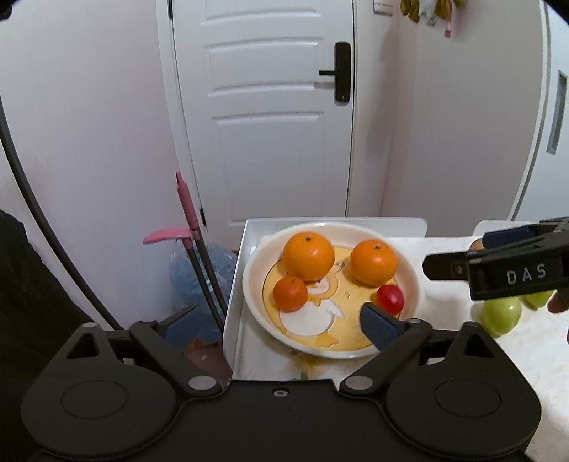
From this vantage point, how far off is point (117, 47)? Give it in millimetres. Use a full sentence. The estimated depth of point (117, 47) from the camera is 551mm.
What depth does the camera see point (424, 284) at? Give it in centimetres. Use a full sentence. In this image, the depth of point (424, 284) is roughly 30.9cm.
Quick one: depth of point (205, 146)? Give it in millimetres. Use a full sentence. The z-distance from the camera to point (205, 146) is 1155mm.
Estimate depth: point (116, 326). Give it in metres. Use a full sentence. Point (116, 326) appears at a camera distance of 0.397m.
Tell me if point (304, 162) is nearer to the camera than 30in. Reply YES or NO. NO
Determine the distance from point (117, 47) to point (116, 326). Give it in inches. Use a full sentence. Point (116, 326) lies at a distance from point (117, 47) of about 33.2in.
